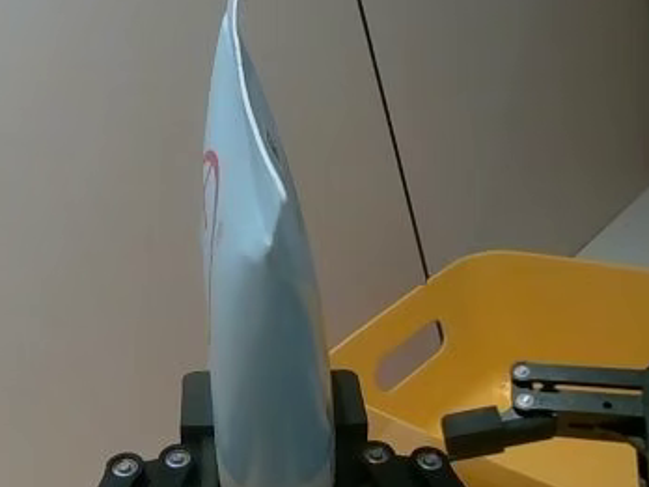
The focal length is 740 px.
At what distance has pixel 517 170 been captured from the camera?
2.324 ft

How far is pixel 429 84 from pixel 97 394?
36.0 centimetres

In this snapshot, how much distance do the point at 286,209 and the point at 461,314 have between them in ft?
1.576

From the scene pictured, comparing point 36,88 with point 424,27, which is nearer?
point 36,88

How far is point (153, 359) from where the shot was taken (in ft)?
1.484

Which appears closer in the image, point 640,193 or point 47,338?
point 47,338

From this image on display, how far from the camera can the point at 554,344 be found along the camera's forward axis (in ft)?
1.922

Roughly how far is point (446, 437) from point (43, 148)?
0.271 m

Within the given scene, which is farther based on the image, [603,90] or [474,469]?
[603,90]

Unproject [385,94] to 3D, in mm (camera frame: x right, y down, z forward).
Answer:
(45, -114, 575)

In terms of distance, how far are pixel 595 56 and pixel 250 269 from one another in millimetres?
737

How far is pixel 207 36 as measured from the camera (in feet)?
1.497

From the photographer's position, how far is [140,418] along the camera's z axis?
0.450 metres

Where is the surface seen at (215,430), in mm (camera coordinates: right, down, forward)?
(-23, 40, 154)

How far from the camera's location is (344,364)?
522mm

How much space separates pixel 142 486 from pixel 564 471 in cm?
44.2

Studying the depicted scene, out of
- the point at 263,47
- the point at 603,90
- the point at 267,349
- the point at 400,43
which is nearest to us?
the point at 267,349

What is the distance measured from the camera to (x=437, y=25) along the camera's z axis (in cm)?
60.7

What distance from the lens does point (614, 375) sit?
9.20 inches

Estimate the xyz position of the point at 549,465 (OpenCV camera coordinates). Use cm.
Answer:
(15.9, 15.8, 53.7)

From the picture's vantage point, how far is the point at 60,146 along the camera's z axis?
395 mm

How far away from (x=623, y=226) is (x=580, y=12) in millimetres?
231

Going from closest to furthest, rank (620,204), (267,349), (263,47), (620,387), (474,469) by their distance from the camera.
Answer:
(267,349) < (620,387) < (474,469) < (263,47) < (620,204)
